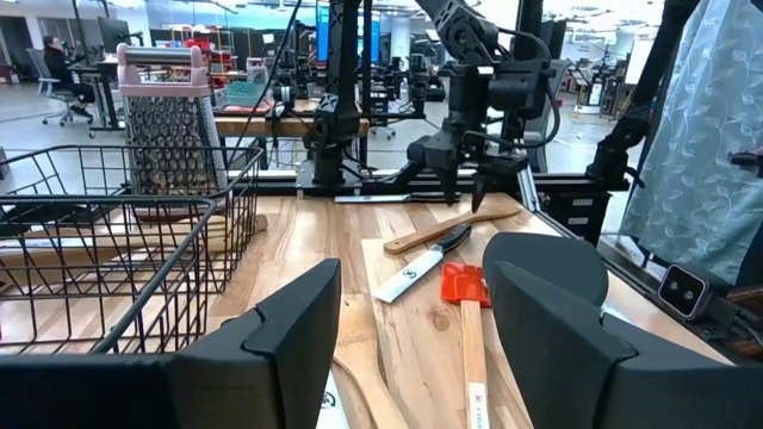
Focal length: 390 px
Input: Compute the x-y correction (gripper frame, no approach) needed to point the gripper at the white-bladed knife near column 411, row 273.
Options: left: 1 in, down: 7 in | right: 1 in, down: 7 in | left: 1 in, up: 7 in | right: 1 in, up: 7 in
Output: right: 1 in, down: 7 in
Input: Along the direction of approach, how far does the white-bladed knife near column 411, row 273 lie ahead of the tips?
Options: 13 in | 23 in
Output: 13 in
